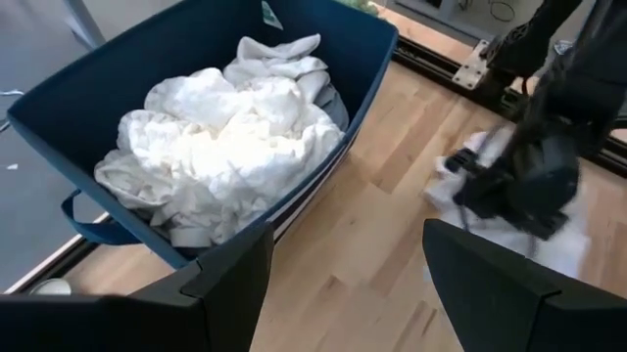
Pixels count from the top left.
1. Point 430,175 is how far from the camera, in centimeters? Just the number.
61.6
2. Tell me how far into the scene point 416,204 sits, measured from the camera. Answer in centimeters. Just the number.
58.2
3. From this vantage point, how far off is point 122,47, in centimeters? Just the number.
37.6
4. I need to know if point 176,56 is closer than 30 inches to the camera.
yes
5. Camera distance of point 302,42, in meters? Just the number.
0.475
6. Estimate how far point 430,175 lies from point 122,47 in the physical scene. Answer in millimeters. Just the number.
535
